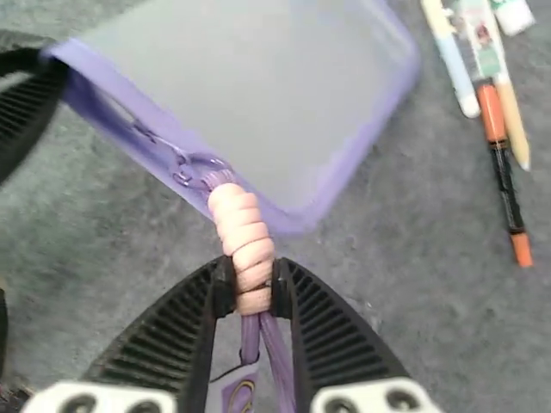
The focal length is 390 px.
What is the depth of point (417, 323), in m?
0.294
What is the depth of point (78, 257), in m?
0.279
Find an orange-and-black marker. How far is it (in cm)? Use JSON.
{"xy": [491, 105], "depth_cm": 29.0}
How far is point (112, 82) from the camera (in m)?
0.174
